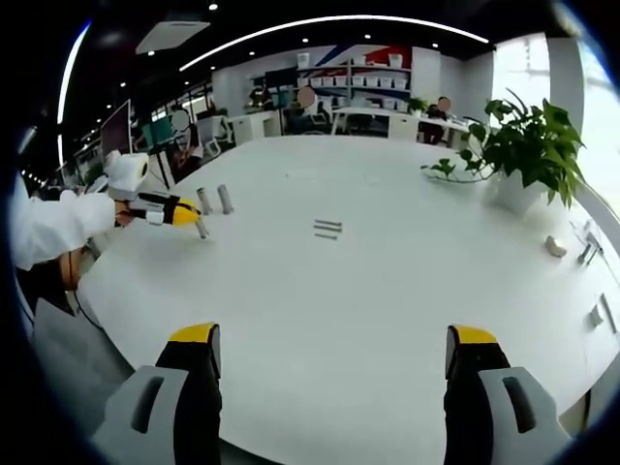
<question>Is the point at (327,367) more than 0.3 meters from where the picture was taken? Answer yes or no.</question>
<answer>No</answer>
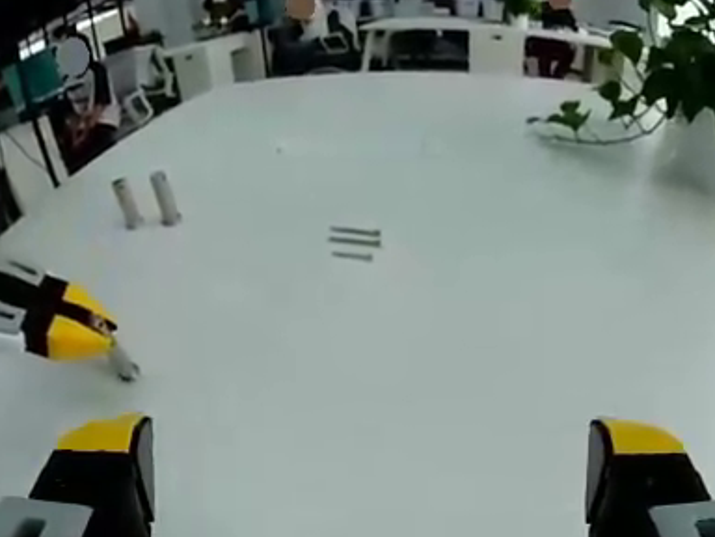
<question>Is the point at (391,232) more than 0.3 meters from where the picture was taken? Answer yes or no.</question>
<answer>Yes</answer>
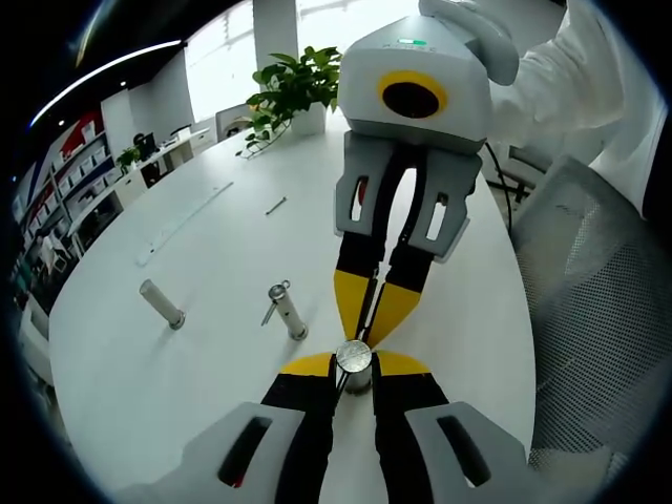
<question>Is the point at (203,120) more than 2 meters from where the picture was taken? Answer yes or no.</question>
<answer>Yes</answer>
